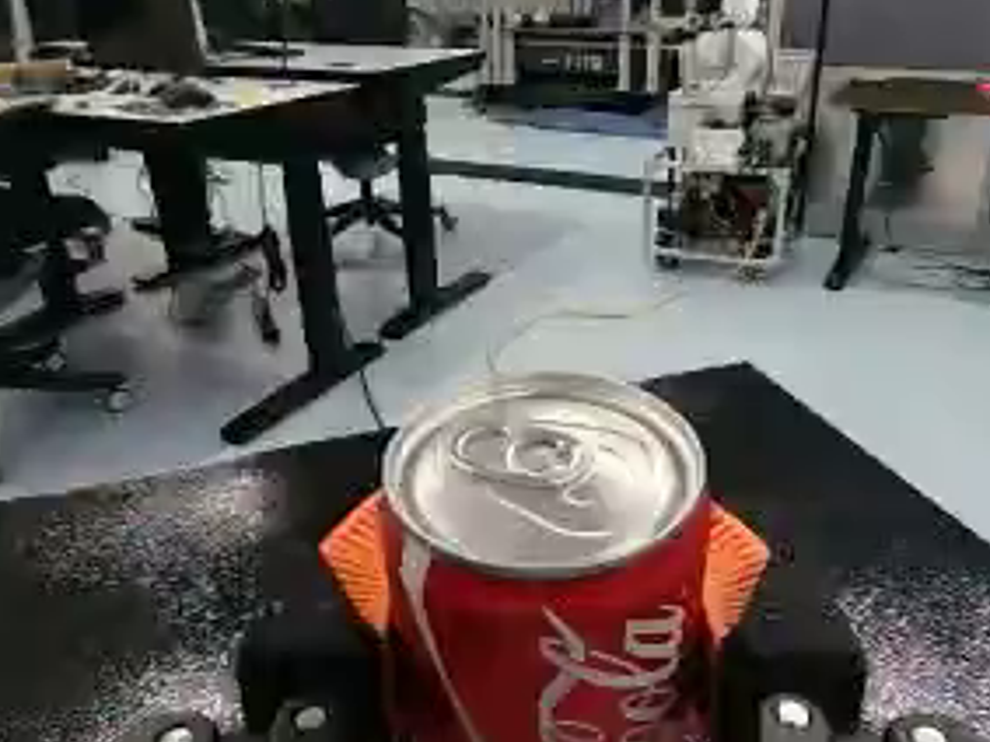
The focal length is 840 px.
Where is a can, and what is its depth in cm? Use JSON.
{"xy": [550, 491], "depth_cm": 13.2}
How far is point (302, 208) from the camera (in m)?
2.077
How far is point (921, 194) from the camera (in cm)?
310.7
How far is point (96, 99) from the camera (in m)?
1.802
